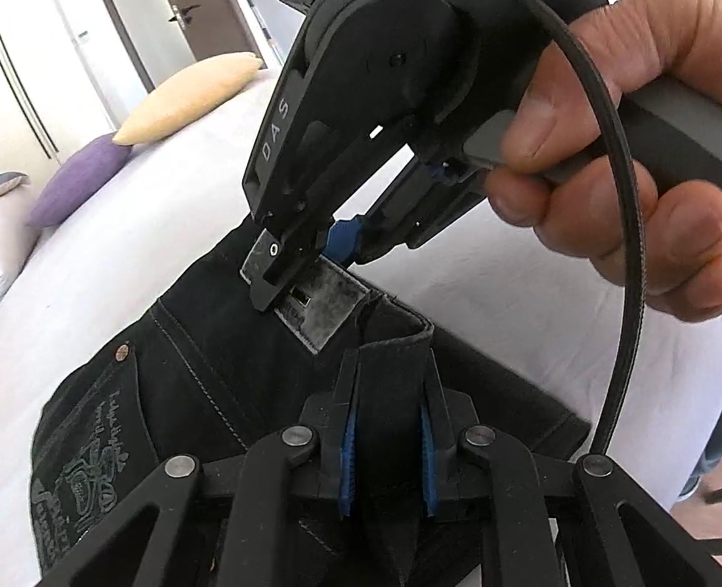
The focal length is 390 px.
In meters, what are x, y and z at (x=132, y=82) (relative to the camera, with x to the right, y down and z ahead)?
(-2.100, -1.815, 2.607)

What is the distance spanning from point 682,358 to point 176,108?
109.7cm

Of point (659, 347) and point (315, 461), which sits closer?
point (315, 461)

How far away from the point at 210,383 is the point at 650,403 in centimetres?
22.2

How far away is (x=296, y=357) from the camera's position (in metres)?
0.193

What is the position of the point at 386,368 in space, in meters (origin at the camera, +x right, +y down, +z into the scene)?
(0.006, 0.018, 0.090)

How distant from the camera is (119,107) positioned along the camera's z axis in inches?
98.65

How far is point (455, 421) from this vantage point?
0.086 m

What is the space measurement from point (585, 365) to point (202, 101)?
102.9cm

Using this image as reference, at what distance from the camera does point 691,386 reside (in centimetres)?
12.8

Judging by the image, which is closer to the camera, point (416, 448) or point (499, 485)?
point (499, 485)

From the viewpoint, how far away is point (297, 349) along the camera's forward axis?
0.195 m

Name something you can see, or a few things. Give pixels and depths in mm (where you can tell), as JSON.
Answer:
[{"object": "yellow pillow", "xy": [187, 99], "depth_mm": 850}, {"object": "white bed", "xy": [87, 271]}, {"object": "purple pillow", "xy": [81, 183], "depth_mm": 882}, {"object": "embroidered back pocket", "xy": [81, 478]}]

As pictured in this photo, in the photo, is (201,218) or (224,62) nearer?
(201,218)

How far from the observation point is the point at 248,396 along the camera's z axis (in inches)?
7.35

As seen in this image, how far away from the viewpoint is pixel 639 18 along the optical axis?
61 mm

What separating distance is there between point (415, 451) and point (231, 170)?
0.533 meters

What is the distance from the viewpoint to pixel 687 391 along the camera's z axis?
128 mm
